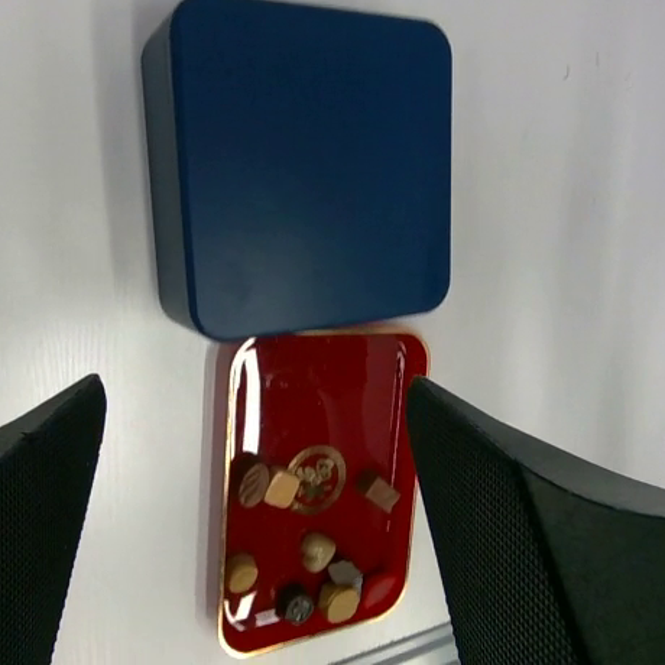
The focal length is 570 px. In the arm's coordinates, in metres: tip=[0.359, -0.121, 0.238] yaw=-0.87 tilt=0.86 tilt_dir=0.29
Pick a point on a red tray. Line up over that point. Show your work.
Red tray: pixel (305, 393)
Where the gripper would land: (103, 316)
Gap right in the picture ≈ 0.143 m
Gap up in the picture ≈ -0.065 m
Picture right, in the arm's axes = (cos(yaw), sin(yaw)) = (cos(-0.87), sin(-0.87)) = (0.645, -0.764)
Picture up, in the arm's axes = (-sin(yaw), cos(yaw)) = (0.764, 0.645)
Move = gap right * picture right + gap up * picture up = 0.143 * (0.645, -0.764) + (-0.065) * (0.764, 0.645) = (0.043, -0.151) m
Goal = tip + move = (0.359, -0.121) + (0.043, -0.151) = (0.402, -0.272) m
Distance to move = sqrt(0.043^2 + (-0.151)^2) = 0.157 m
Already lined up (within 0.02 m)? 0.157 >= 0.02, so no
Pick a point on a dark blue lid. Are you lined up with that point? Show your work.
Dark blue lid: pixel (312, 109)
Where the gripper would land: (103, 316)
Gap right in the picture ≈ 0.106 m
Gap up in the picture ≈ 0.118 m
Picture right, in the arm's axes = (cos(yaw), sin(yaw)) = (cos(-0.87), sin(-0.87)) = (0.645, -0.764)
Picture up, in the arm's axes = (-sin(yaw), cos(yaw)) = (0.764, 0.645)
Move = gap right * picture right + gap up * picture up = 0.106 * (0.645, -0.764) + 0.118 * (0.764, 0.645) = (0.159, -0.005) m
Goal = tip + move = (0.359, -0.121) + (0.159, -0.005) = (0.518, -0.126) m
Distance to move = sqrt(0.159^2 + (-0.005)^2) = 0.159 m
Lined up (within 0.02 m)? 0.159 >= 0.02, so no
